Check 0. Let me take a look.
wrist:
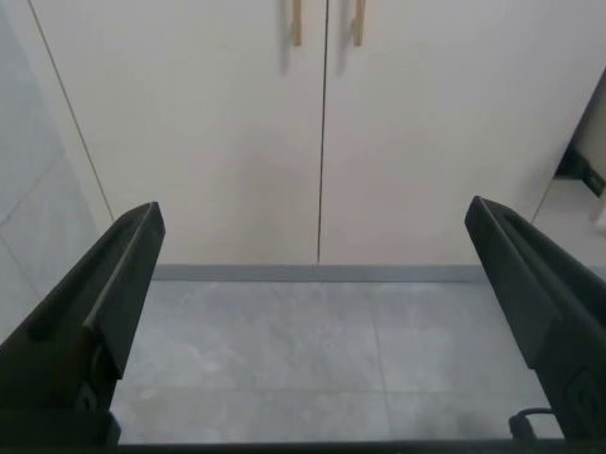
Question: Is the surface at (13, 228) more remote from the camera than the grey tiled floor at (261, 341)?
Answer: No.

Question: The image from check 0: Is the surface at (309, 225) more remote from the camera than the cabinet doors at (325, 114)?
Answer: Yes.

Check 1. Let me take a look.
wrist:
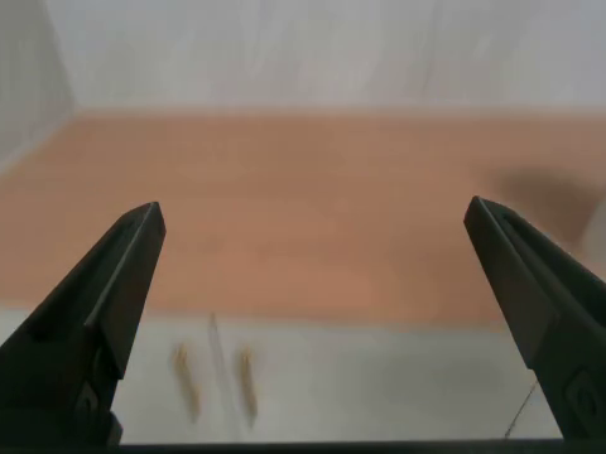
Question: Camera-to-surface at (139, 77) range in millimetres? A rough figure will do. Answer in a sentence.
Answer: The surface at (139, 77) sits about 867 mm away.

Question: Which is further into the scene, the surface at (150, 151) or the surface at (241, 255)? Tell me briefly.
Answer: Looks like the surface at (150, 151).

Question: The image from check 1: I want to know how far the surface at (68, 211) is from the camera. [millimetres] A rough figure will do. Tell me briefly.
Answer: Roughly 566 mm from the viewpoint.

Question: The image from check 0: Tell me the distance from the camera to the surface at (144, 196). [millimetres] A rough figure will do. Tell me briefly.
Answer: Estimated at 730 mm.

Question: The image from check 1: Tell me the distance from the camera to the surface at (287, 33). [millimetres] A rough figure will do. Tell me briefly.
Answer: Close to 805 mm.

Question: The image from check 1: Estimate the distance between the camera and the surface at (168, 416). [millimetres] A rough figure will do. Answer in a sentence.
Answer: The surface at (168, 416) sits about 586 mm away.

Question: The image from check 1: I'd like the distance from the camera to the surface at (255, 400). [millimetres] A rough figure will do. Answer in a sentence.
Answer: I'd say 544 mm.

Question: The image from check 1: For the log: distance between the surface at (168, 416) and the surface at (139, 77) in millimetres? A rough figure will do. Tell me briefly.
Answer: Looks like 684 mm.

